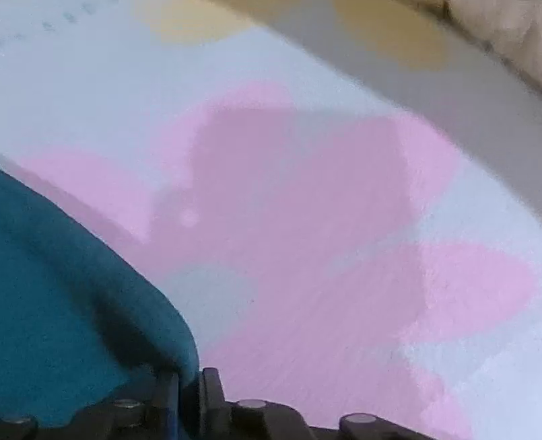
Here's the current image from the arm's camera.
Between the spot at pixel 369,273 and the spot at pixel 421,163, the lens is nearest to the spot at pixel 369,273.
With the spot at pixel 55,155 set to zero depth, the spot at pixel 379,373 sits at -4 cm.
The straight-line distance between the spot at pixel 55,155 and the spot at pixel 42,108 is 4 cm.
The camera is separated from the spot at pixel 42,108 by 24 cm.
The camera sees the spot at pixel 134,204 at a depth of 21 cm.
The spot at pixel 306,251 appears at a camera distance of 21 cm.
